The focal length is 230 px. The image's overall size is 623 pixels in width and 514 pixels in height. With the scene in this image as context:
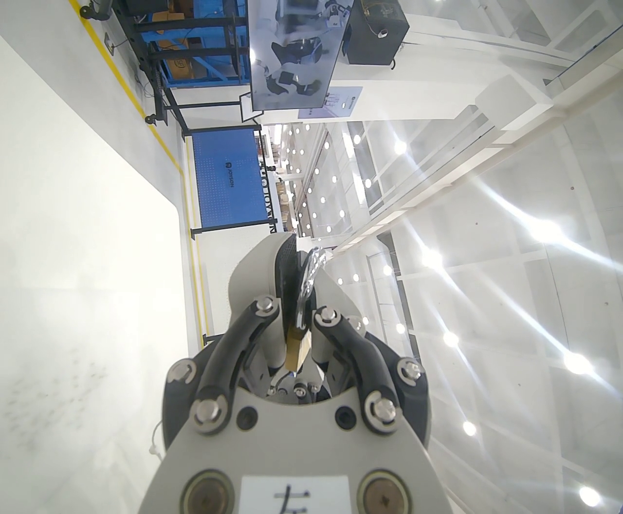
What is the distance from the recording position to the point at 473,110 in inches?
193.16

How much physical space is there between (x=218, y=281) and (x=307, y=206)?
21.832ft

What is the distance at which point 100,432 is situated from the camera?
0.271 m

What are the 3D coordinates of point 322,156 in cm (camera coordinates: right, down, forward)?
(73.7, -377.9, 878.1)

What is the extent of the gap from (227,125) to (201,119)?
1.173 ft

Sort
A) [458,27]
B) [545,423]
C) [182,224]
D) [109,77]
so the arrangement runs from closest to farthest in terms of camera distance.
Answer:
[109,77]
[182,224]
[458,27]
[545,423]

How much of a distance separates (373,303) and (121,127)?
8.112 meters

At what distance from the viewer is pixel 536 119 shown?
3.719 m

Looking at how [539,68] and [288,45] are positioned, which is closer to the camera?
[288,45]

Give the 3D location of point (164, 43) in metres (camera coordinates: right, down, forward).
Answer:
(-1.333, -2.043, 2.066)

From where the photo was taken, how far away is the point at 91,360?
27.8 centimetres

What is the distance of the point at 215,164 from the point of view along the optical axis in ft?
10.651

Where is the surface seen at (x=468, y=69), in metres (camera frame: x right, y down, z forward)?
(2.438, -2.745, 3.172)

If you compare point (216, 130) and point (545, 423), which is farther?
point (545, 423)

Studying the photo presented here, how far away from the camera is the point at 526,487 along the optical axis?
4.710 meters

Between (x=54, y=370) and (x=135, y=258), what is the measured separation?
23.1 centimetres

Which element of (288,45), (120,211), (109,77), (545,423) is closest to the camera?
(120,211)

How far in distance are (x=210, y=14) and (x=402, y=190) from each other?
585.0cm

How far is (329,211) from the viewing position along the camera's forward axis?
9.090 m

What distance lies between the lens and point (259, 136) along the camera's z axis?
135.78 inches

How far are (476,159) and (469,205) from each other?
120.9 centimetres

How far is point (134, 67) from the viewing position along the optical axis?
1.863 m

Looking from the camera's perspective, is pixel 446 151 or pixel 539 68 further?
pixel 446 151
